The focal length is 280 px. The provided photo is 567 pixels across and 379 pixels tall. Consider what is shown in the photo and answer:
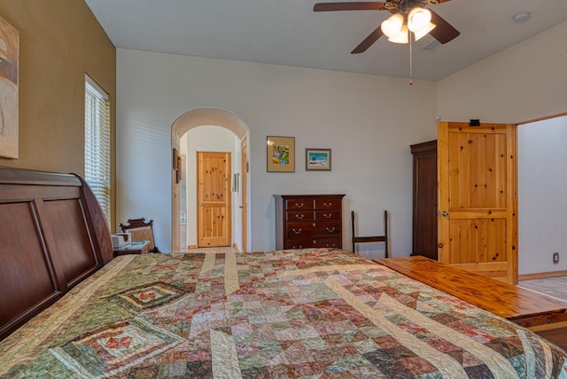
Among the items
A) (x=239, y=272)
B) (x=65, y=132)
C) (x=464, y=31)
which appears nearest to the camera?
(x=239, y=272)

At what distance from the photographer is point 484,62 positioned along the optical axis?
3596mm

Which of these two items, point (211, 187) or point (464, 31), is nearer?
point (464, 31)

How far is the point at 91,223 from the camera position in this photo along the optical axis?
1955 mm

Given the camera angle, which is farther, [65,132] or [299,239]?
[299,239]

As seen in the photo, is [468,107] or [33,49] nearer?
[33,49]

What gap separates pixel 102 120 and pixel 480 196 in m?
4.44

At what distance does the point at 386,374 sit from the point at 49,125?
2.39 m

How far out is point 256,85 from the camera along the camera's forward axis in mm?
3665

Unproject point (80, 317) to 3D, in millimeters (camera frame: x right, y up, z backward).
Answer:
(-751, -471, -1044)

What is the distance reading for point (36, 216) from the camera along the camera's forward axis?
55.8 inches

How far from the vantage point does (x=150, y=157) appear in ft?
11.0

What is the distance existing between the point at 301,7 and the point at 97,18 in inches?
76.8

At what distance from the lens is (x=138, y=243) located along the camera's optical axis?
2.69 m

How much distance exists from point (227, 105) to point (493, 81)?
3359mm

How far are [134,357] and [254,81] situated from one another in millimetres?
3431

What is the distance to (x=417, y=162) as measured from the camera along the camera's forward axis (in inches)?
159

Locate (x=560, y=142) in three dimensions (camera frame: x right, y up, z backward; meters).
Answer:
(3.89, 0.65, -3.93)

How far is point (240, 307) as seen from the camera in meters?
1.11

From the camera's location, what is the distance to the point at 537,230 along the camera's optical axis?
12.6ft

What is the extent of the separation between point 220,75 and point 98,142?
5.24 ft

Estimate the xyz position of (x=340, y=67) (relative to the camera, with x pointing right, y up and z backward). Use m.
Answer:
(0.77, 1.65, -3.80)

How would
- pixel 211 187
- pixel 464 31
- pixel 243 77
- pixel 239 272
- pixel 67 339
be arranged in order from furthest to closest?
pixel 211 187, pixel 243 77, pixel 464 31, pixel 239 272, pixel 67 339
